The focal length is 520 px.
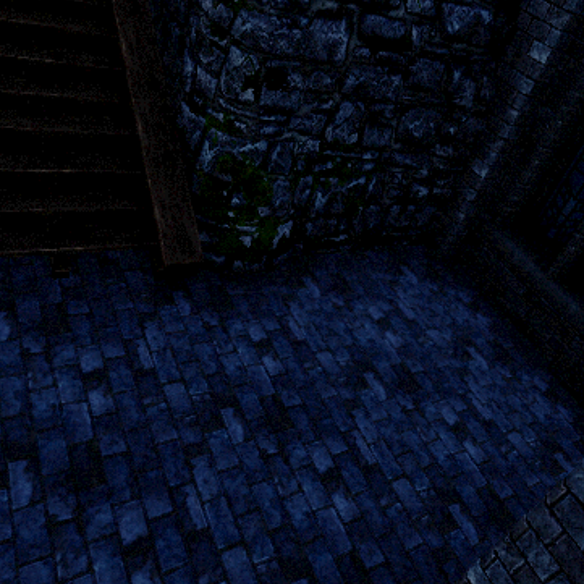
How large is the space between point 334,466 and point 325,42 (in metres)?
3.86

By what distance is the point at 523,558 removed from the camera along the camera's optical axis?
2699 mm

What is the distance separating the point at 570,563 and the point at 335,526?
1941mm

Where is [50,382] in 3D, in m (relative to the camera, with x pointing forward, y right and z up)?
(4.46, -1.86, -0.72)

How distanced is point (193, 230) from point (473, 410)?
3.38 metres

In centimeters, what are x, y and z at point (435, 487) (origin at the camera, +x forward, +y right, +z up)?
(443, 129, -172)

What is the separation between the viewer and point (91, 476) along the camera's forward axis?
13.0ft

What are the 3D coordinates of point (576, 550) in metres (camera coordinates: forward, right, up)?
(2.39, 1.41, -1.28)

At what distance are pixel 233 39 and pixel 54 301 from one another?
2869 mm

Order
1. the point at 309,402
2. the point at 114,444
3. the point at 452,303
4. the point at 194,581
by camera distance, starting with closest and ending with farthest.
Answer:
1. the point at 194,581
2. the point at 114,444
3. the point at 309,402
4. the point at 452,303

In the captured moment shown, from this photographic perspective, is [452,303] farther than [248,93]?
Yes

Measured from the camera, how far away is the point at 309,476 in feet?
14.1

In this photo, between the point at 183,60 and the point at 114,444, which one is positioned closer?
the point at 114,444

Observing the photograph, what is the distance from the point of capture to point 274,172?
5.44 metres

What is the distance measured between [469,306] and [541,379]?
1.29 meters

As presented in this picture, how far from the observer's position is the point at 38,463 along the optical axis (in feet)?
13.0

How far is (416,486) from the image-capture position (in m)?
4.41

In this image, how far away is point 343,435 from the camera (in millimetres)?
4642

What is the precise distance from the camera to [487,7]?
564 cm

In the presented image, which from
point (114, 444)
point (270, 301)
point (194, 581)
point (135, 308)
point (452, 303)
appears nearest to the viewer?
point (194, 581)

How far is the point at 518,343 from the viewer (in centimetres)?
621

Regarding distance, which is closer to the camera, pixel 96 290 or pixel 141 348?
pixel 141 348

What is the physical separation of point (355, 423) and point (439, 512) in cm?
105
